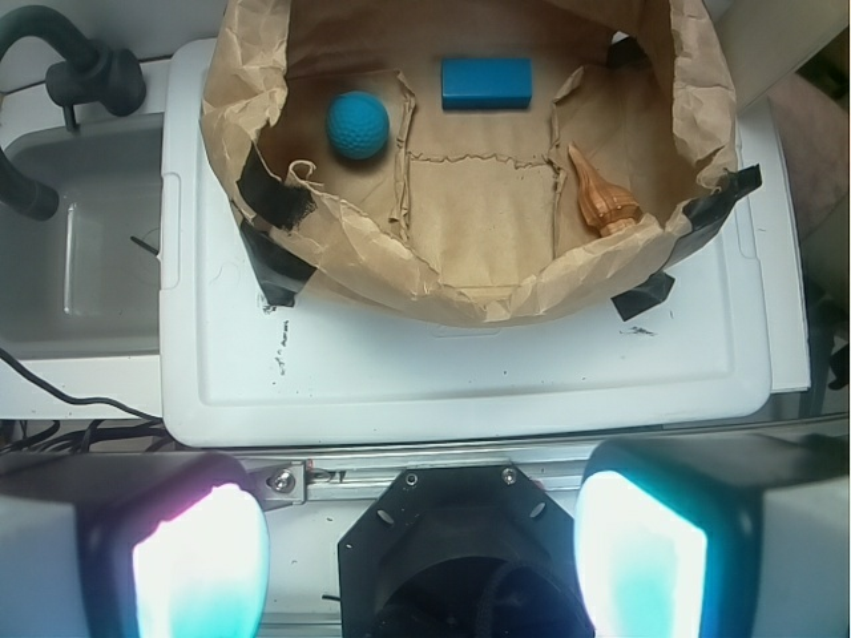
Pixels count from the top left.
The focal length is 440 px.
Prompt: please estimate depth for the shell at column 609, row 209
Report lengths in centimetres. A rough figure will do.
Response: Approximately 27 centimetres.

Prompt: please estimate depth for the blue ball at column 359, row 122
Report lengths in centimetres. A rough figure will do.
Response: Approximately 29 centimetres.

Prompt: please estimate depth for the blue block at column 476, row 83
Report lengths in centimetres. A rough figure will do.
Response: Approximately 30 centimetres.

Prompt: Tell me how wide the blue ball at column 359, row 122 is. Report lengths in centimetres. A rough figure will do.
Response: About 4 centimetres, judging by the image.

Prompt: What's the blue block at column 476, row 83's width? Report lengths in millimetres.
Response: 35 millimetres, roughly.

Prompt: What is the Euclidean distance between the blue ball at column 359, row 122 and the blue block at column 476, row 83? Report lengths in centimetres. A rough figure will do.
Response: approx 9 centimetres

